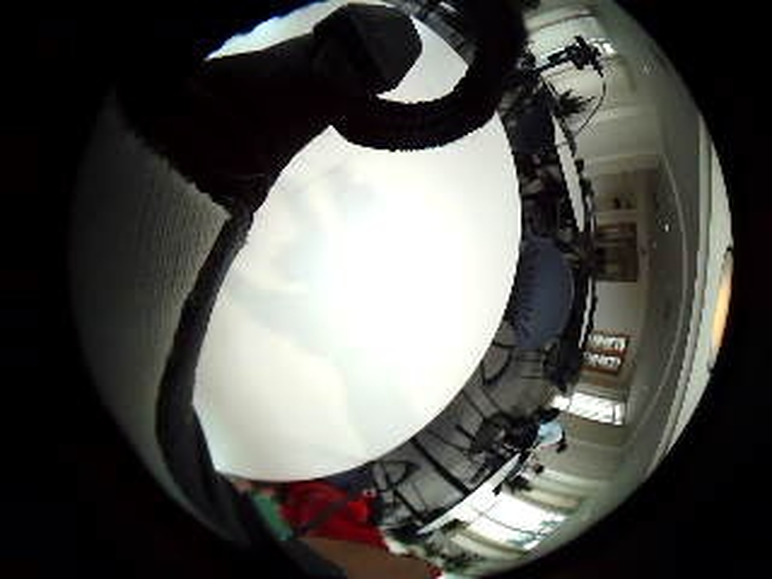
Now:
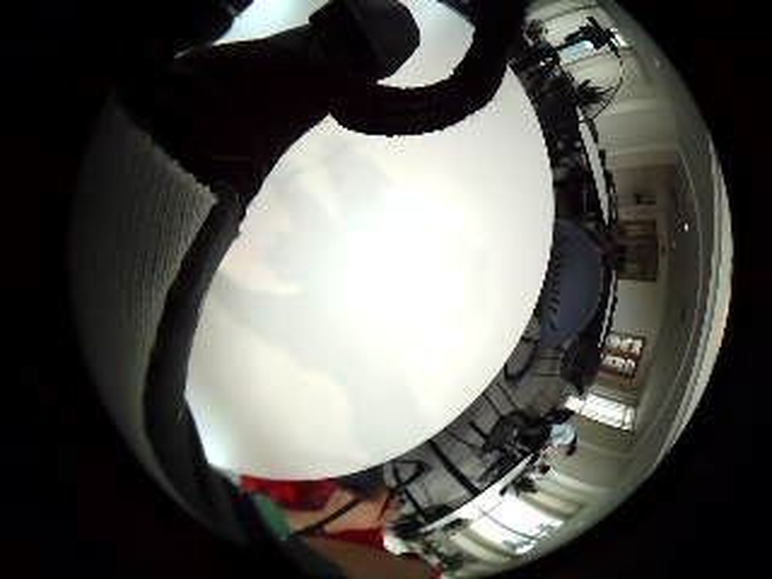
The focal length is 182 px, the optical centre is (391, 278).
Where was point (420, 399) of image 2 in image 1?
[410, 393]
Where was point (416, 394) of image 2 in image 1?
[405, 390]
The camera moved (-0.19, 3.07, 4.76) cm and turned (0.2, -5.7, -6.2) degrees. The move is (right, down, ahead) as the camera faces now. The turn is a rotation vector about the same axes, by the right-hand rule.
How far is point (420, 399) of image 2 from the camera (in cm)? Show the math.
In image 1: (410, 393)
Lens distortion: too large to triangulate
Depth ≈ 18.0 cm
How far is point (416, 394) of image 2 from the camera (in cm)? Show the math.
In image 1: (405, 390)
Lens distortion: too large to triangulate
Depth ≈ 17.7 cm
